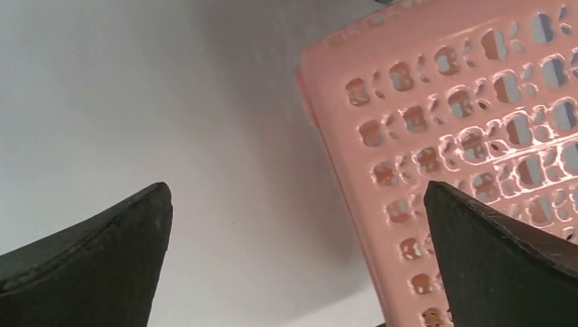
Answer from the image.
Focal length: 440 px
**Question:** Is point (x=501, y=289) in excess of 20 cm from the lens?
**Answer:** no

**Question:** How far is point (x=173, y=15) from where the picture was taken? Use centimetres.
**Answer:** 35.5

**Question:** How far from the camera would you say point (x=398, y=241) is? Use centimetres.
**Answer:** 22.9

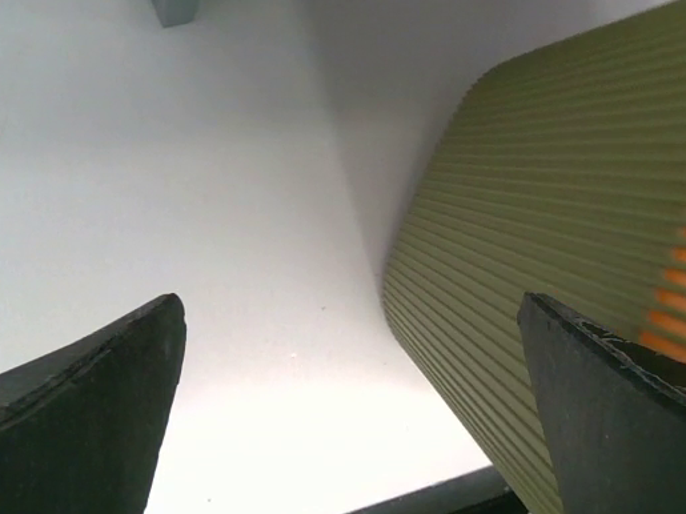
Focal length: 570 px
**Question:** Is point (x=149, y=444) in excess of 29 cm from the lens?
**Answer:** no

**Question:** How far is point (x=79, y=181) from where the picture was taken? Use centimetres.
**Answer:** 28.1

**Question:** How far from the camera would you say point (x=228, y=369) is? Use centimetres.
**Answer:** 31.1

